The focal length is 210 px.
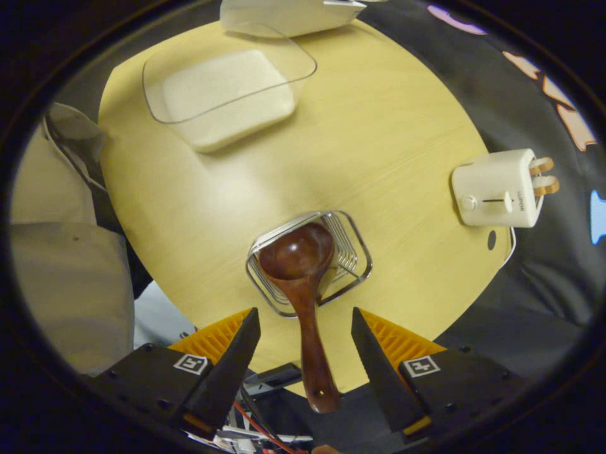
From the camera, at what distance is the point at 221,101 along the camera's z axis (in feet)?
0.64

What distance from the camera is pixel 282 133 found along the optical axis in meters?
0.24

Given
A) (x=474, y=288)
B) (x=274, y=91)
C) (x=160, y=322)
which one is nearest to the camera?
(x=274, y=91)

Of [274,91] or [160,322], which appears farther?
[160,322]

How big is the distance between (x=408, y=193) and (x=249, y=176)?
0.775 ft

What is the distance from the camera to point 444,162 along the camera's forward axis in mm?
297

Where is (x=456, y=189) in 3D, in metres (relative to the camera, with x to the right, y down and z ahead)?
(0.281, -0.082, 0.289)

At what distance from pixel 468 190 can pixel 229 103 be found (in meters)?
0.40

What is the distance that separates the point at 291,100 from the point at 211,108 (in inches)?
4.18

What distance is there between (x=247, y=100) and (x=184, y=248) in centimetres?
22.7

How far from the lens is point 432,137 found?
288mm

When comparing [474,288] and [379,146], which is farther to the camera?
[474,288]

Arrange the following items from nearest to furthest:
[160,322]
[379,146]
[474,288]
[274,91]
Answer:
[274,91]
[379,146]
[474,288]
[160,322]

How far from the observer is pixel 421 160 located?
0.28 meters

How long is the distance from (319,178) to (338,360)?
348 mm

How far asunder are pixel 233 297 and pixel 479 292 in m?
0.60

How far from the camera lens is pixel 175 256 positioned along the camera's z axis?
226mm

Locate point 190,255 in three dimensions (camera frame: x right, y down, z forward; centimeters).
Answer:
(-14.6, 4.0, 23.0)

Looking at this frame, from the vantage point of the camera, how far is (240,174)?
9.28 inches

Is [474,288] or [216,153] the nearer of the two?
[216,153]

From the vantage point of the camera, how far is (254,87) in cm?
20.0

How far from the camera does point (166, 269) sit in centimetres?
22.3

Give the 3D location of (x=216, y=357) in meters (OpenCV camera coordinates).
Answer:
(-0.045, 0.074, 0.074)
